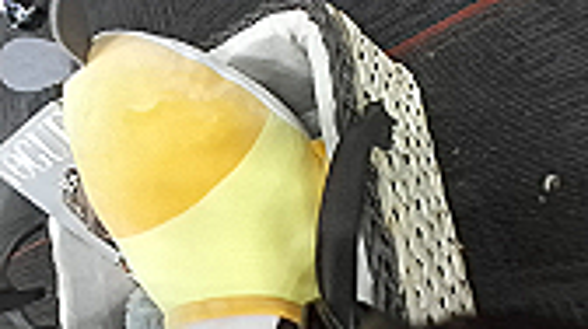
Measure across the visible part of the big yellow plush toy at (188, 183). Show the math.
True size ≈ 11.7 cm
Opposite edges: (113, 231), (288, 122)
Apparent size = √((288 − 113)² + (231 − 122)²) = 206 px
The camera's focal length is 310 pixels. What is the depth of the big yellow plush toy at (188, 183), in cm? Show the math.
Distance = focal length × true size ÷ apparent size = 310 × 11.7 ÷ 206 = 17.6 cm
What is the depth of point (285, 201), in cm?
17.8
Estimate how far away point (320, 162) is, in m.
0.197
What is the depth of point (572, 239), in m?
0.230
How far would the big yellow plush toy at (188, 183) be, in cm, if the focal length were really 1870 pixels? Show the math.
Distance = focal length × true size ÷ apparent size = 1870 × 11.7 ÷ 206 = 106.2 cm
